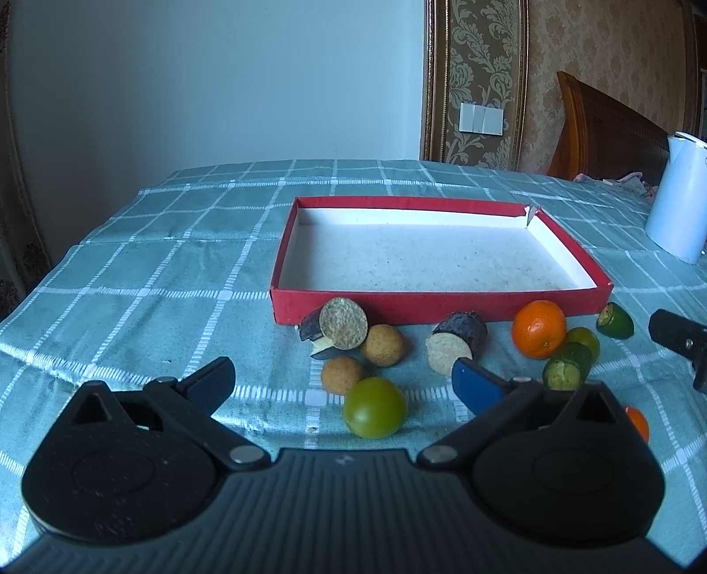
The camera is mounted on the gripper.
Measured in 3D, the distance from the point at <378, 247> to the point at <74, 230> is 0.968 m.
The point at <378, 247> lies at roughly 0.344 m from the camera.
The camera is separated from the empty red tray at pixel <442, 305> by 0.233 m.
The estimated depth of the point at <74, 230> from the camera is 0.757 m.
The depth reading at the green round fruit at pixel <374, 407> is 0.157 m.
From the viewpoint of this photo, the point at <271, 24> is 0.647 m away.
